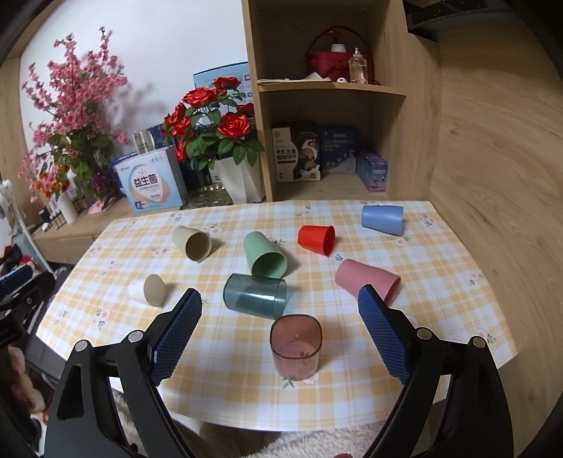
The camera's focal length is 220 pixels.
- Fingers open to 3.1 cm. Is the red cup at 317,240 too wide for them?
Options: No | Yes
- Yes
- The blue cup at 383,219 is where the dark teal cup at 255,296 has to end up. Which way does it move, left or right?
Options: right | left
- right
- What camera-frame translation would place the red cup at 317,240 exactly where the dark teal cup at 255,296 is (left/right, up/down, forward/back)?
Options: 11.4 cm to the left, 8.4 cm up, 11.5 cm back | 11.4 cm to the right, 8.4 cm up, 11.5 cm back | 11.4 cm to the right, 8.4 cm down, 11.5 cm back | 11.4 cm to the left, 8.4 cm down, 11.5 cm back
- 11.4 cm to the left, 8.4 cm down, 11.5 cm back
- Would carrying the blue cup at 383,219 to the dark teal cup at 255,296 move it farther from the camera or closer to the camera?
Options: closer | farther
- closer
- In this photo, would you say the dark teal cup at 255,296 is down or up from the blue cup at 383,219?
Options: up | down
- down
